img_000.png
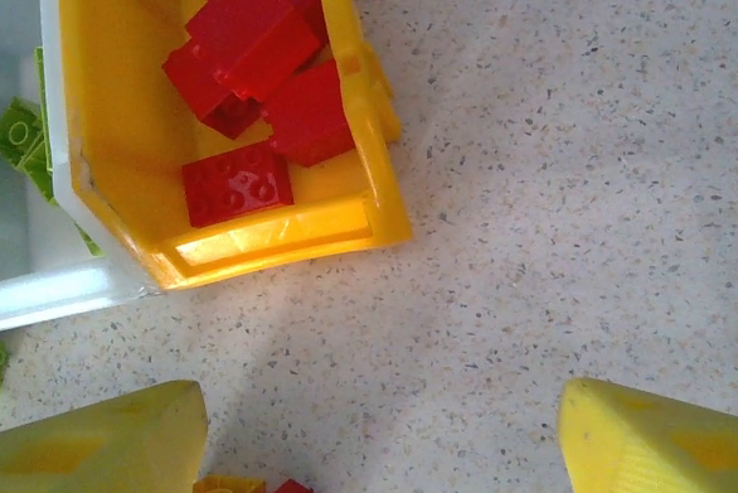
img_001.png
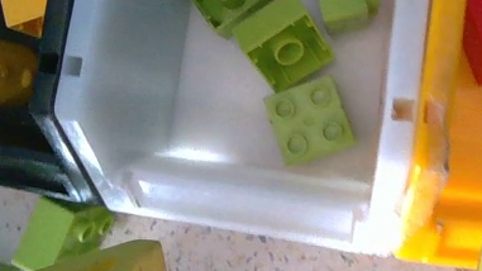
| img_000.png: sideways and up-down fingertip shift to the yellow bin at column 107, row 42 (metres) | 0.12 to the left, 0.05 up |
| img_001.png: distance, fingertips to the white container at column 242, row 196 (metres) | 0.10 |
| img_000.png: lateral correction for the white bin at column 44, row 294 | left |
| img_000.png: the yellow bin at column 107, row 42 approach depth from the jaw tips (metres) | 0.16 |
